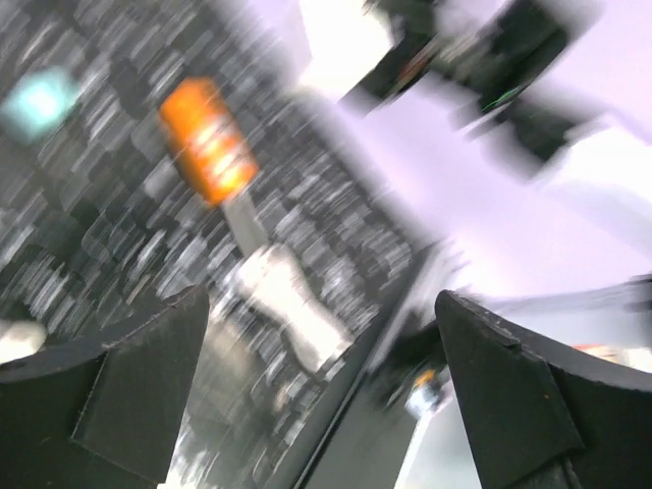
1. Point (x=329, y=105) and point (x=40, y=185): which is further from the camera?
point (x=329, y=105)
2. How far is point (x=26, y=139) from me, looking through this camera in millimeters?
445 mm
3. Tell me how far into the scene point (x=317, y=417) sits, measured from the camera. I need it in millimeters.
521 mm
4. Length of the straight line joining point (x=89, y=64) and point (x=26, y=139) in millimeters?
158 mm
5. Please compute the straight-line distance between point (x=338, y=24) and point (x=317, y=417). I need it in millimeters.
450 mm
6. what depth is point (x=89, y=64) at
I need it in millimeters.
537 mm
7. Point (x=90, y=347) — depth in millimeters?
87 mm
